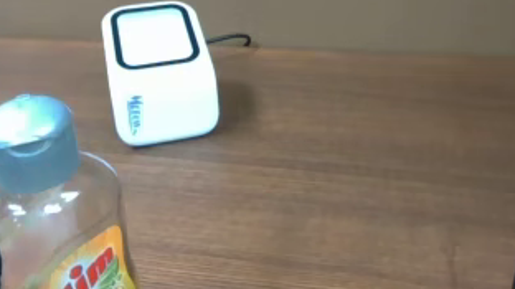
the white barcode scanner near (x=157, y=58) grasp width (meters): 0.087
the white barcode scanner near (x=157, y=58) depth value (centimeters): 46.4
